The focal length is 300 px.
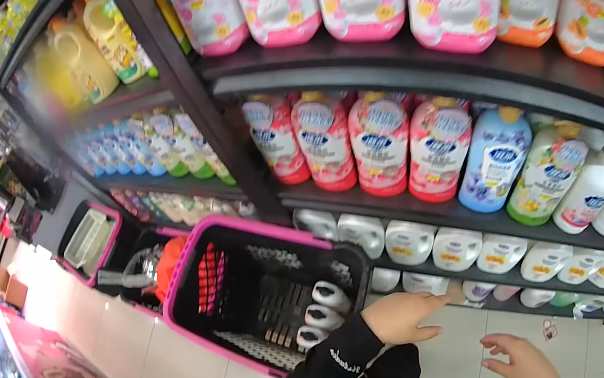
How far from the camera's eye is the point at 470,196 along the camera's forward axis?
501 mm

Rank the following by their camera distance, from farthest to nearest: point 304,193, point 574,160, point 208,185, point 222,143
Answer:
point 208,185 > point 304,193 > point 222,143 > point 574,160

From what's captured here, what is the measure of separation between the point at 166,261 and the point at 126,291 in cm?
34.6

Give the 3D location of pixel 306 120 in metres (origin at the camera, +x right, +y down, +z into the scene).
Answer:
(0.005, -0.114, 0.494)

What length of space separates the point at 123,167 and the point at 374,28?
0.895 metres

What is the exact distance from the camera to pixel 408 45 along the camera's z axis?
348mm

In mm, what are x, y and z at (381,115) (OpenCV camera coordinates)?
(117, -114, 435)

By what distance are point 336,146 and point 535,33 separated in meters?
0.381

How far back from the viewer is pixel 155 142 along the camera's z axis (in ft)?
2.310

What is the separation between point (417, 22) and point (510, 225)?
0.481 meters

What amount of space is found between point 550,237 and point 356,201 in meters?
0.467

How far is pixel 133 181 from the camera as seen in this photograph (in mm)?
981

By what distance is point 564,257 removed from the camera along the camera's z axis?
54.9 centimetres

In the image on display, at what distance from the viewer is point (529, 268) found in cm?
64.8

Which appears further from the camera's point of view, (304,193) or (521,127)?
(304,193)

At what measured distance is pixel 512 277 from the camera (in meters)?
0.722

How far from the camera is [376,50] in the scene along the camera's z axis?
14.35 inches

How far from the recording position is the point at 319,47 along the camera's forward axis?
1.271 ft

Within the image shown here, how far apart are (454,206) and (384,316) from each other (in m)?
0.347

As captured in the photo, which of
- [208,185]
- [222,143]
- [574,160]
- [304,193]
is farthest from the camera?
[208,185]

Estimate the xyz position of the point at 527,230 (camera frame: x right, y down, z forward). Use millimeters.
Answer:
(486, 75, 509)

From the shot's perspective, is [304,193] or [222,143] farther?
[304,193]

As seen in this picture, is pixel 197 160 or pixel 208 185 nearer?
pixel 197 160
